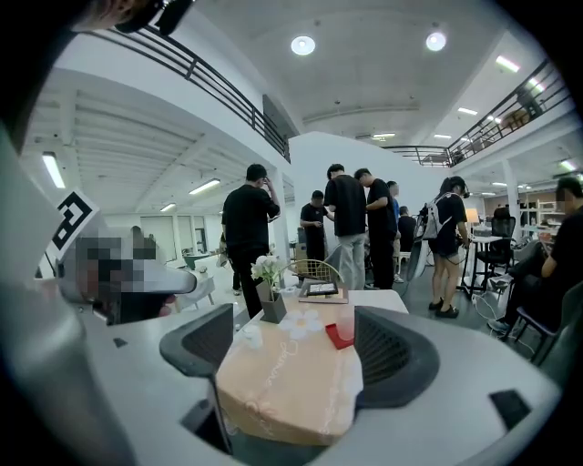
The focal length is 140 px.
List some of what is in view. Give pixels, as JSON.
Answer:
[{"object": "cup", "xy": [344, 319]}]

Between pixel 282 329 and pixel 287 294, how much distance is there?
0.249 meters

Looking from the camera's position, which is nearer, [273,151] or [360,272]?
[360,272]

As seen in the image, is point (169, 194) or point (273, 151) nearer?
point (273, 151)

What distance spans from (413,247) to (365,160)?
2589 millimetres

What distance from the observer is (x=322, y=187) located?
310.2 centimetres

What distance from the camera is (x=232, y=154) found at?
2.135 meters

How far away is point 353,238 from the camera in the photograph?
1436mm

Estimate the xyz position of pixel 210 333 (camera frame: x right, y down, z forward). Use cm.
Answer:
(-4.3, 5.1, 5.7)

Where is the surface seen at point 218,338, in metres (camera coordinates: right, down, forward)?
(-0.042, 0.058, 0.063)

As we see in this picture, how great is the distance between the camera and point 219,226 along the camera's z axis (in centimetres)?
511.9

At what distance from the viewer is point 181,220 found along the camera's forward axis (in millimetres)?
4282

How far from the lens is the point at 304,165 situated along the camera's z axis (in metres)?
3.197

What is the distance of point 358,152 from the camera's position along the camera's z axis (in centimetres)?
287.8

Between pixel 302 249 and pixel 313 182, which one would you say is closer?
pixel 302 249

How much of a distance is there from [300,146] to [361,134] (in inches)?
103.57

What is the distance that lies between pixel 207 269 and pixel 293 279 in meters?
1.372

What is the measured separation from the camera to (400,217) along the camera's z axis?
2.218 meters
